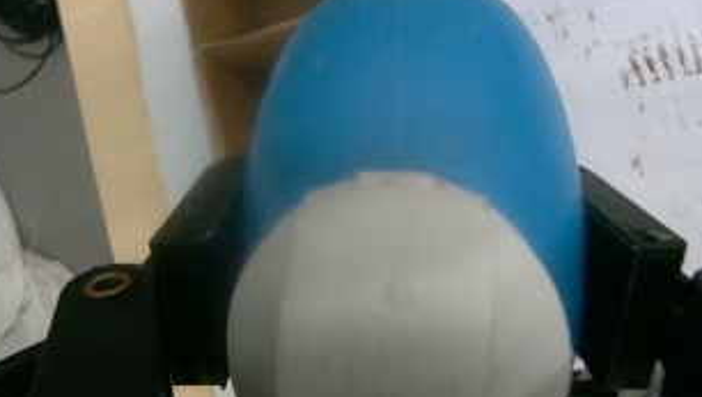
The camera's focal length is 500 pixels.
1. Along the viewing direction, how far away is the white cap at <398, 345>? Use cm.
Roughly 5.7 centimeters.
2. Could you estimate how far pixel <625, 150> is from the camera? Use cm.
Pixel <625, 150> sits about 40.5 centimeters away.
3. distance from camera to pixel <159, 125>? Use cm.
I'd estimate 47.4 centimeters.
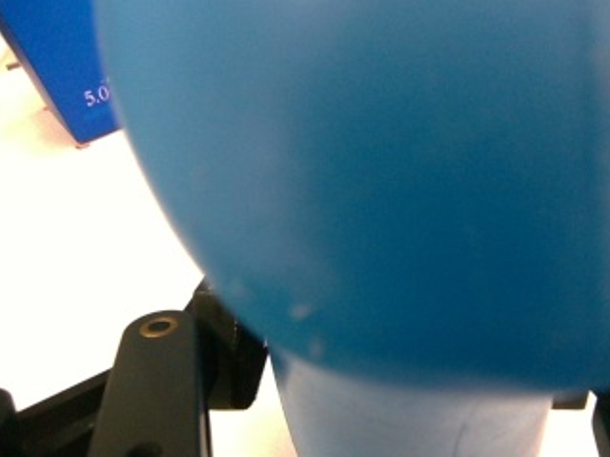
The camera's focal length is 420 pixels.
4. Along the viewing direction, how far away is pixel <54, 294>? Use cm.
Roughly 22.1 centimeters.
5. Could you estimate how far pixel <220, 328> is from the camera? Use cm.
Pixel <220, 328> sits about 8.7 centimeters away.
6. distance from camera to pixel <40, 61>? Use cm.
I'd estimate 29.0 centimeters.
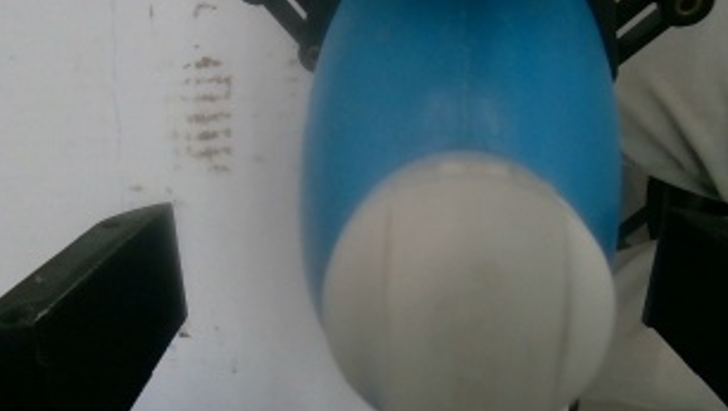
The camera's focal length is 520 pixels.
7. Along the viewing direction, how far away is the cap at <465, 305>? Use cm.
Roughly 4.9 centimeters.
8. Could you estimate how far pixel <698, 86> is from the camera? Use cm.
Pixel <698, 86> sits about 41.0 centimeters away.
9. distance from camera to pixel <267, 397>? Use cm.
I'd estimate 34.9 centimeters.
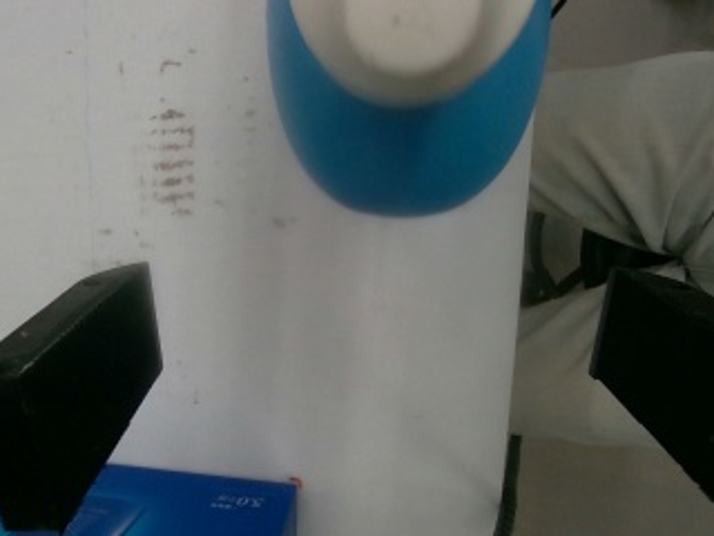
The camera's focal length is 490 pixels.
10. Along the viewing direction, how far away is pixel <683, 215>? Use cm.
Roughly 45.2 centimeters.
11. Could you estimate how far pixel <137, 39> is from the camera? Use cm.
Pixel <137, 39> sits about 31.7 centimeters away.
12. distance from camera to pixel <39, 298>? Use cm.
I'd estimate 34.1 centimeters.
